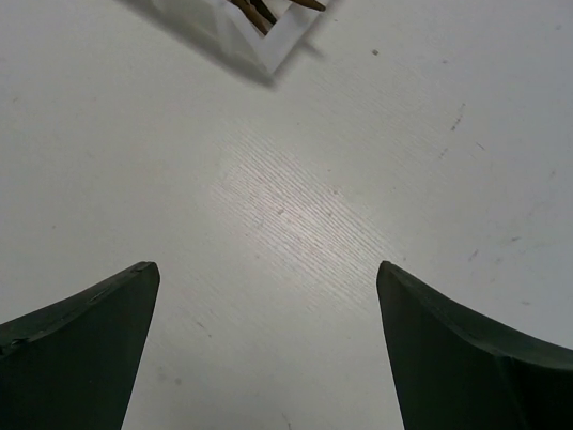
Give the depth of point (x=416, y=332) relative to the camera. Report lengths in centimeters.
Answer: 10.8 centimeters from the camera.
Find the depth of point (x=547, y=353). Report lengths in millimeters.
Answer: 73 millimeters, roughly.
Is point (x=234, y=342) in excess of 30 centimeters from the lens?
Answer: yes
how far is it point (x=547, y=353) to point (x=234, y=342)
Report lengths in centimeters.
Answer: They're about 33.2 centimeters apart.
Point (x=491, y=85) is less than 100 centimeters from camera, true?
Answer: yes
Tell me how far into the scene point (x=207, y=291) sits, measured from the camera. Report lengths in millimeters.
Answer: It's about 388 millimeters away.
